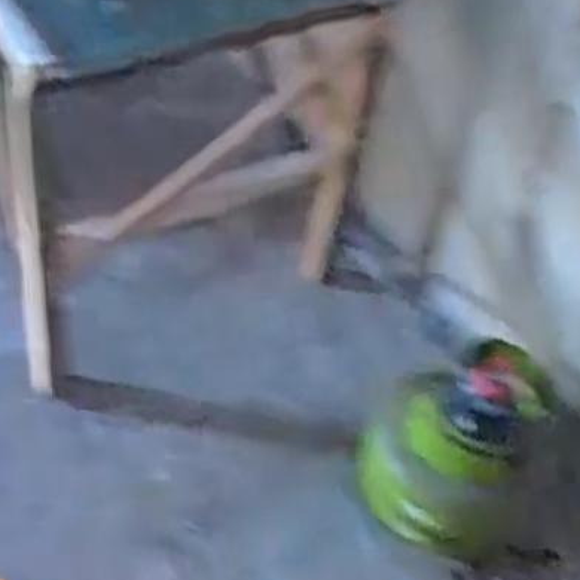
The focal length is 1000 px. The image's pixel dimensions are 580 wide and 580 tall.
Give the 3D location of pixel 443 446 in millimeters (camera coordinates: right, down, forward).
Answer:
(215, 220, 1445)

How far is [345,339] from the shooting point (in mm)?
1849

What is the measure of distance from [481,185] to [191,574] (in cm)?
75.9

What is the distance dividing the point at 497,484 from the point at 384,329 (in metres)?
0.436

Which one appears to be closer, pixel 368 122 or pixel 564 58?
pixel 564 58

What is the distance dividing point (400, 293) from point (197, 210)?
0.495 metres

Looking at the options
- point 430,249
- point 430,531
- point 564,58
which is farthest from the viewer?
point 430,249

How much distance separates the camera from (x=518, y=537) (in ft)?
4.942

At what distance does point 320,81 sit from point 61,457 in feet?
2.263

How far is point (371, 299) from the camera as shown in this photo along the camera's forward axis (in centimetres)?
181.3

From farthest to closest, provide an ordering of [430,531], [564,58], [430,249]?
[430,249]
[430,531]
[564,58]

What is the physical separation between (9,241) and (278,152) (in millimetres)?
486

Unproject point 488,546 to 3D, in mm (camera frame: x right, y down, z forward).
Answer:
(284, 370, 1495)

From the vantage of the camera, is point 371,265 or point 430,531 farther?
point 371,265

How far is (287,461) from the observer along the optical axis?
1524 mm

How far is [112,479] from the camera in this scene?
152.0 centimetres

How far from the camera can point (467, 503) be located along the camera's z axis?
146.7 centimetres

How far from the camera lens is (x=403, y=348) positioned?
5.978ft

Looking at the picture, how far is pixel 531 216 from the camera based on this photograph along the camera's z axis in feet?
5.239

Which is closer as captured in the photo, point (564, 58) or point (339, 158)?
point (564, 58)

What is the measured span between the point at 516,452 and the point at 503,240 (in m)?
0.374

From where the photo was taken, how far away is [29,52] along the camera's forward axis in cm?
116.7

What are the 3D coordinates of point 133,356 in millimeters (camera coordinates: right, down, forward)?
(-292, 123, 1847)
